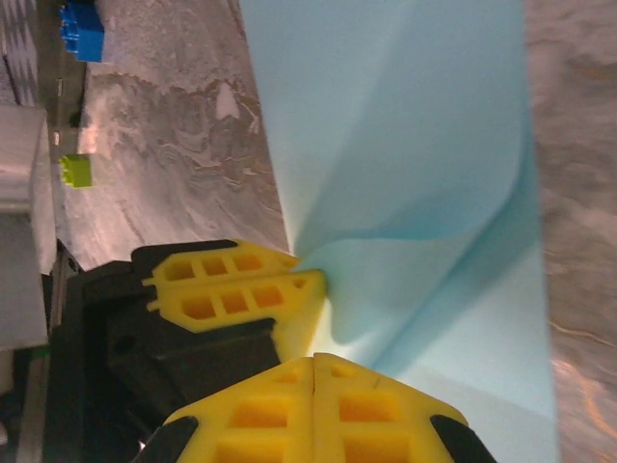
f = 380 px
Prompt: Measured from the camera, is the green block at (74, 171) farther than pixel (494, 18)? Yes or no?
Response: Yes.

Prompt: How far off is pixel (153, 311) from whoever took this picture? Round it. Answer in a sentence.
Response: It's roughly 12cm from the lens.

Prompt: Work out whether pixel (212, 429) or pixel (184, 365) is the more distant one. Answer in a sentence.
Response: I think pixel (184, 365).

